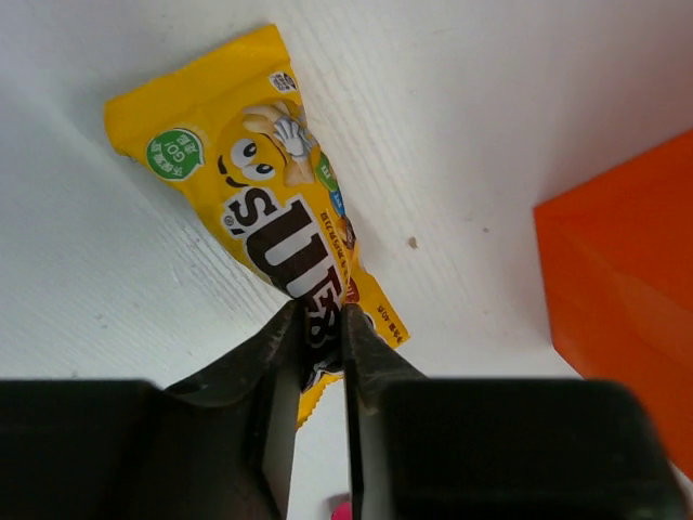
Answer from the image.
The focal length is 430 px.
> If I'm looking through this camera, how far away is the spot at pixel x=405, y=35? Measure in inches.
About 6.0 in.
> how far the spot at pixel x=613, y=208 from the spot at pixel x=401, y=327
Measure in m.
Best guess: 0.112 m.
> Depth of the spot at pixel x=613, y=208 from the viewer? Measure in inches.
That's 7.5 in.
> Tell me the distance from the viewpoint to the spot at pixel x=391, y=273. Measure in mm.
I'd say 207 mm.
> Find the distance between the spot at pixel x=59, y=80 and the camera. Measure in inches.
Roughly 5.3 in.
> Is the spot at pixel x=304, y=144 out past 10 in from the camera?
no
